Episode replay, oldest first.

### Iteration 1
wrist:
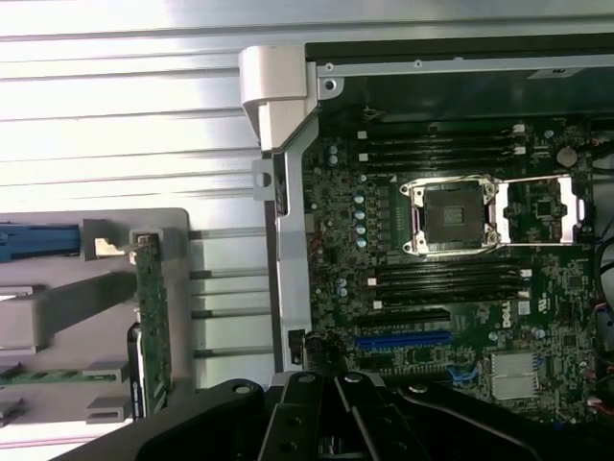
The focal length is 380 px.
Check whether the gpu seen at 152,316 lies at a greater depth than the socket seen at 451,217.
no
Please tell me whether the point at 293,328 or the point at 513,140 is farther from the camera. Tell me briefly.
The more distant is the point at 513,140.
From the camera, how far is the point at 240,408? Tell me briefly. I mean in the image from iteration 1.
94 millimetres, roughly.

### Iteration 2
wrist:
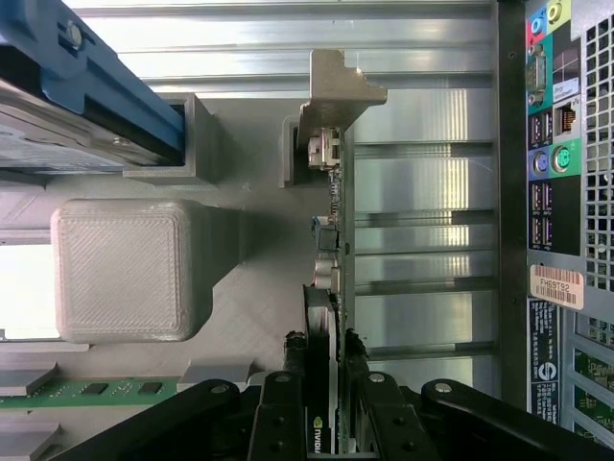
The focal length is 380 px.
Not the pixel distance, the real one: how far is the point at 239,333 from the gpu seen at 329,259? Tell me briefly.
Around 99 millimetres, point to point.
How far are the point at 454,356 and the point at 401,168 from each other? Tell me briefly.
Straight line: 117 millimetres.
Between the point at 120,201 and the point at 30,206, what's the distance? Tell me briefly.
I get 175 millimetres.
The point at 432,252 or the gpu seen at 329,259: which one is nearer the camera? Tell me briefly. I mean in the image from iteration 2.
The gpu seen at 329,259 is closer.

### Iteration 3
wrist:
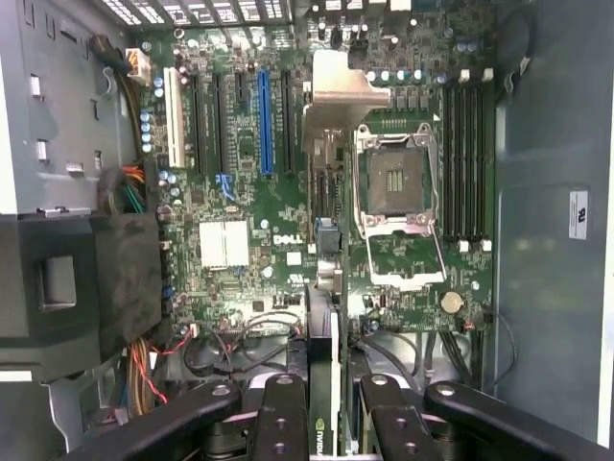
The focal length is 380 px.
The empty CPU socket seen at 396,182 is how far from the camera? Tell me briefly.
Approximately 343 millimetres.
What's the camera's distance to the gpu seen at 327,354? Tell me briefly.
132 millimetres or so.
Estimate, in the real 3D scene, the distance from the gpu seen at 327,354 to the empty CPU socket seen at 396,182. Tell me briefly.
Somewhere around 241 millimetres.
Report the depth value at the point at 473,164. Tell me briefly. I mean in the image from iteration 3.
That's 340 millimetres.
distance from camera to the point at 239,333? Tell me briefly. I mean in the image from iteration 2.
I'd say 217 millimetres.
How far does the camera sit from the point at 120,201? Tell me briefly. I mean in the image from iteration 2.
The camera is 73 millimetres from the point at 120,201.
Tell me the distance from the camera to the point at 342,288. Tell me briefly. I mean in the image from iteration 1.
It's roughly 356 millimetres from the lens.
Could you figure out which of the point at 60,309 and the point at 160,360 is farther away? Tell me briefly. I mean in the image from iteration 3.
The point at 160,360 lies farther out.
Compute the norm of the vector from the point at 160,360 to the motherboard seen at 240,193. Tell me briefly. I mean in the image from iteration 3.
approx 166 millimetres
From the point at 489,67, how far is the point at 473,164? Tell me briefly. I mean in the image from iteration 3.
Estimated: 87 millimetres.
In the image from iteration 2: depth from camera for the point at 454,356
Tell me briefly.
Its depth is about 225 millimetres.
